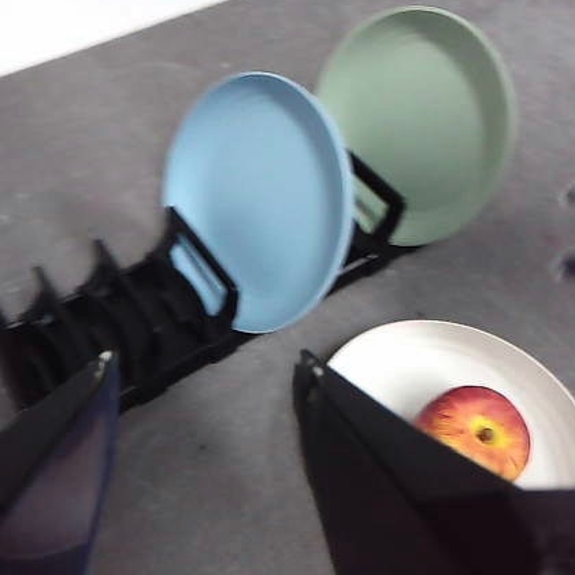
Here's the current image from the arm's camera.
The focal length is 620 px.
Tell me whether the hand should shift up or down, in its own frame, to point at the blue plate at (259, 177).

Down.

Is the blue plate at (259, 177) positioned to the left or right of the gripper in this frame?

Right.

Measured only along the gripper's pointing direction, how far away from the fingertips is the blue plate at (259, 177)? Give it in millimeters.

385 millimeters.

